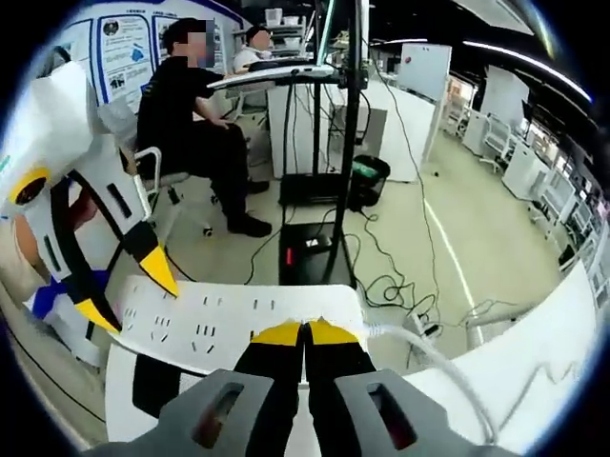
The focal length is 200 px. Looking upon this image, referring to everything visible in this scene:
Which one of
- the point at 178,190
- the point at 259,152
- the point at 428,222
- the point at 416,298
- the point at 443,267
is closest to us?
the point at 416,298

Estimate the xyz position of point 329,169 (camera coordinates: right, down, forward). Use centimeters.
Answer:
(20.6, -50.7, 160.3)

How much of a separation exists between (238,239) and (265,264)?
0.840 feet

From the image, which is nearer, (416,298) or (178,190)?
(416,298)

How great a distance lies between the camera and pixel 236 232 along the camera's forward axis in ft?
4.02

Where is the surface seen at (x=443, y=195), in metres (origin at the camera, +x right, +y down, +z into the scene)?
(1.271, -0.324, 1.496)

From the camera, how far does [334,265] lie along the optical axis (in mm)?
976

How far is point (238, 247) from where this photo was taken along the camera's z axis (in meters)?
1.16

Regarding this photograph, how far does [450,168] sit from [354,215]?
1.68m

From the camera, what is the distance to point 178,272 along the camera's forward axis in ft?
3.38

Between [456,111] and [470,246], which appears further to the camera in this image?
[456,111]

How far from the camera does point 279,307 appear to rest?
0.14m

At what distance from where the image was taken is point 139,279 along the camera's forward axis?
143 mm

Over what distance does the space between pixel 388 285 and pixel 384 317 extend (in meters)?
0.18

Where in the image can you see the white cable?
(429,352)

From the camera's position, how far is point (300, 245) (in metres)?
1.06

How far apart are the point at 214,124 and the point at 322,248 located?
90.0 cm

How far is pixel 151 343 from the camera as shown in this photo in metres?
0.10
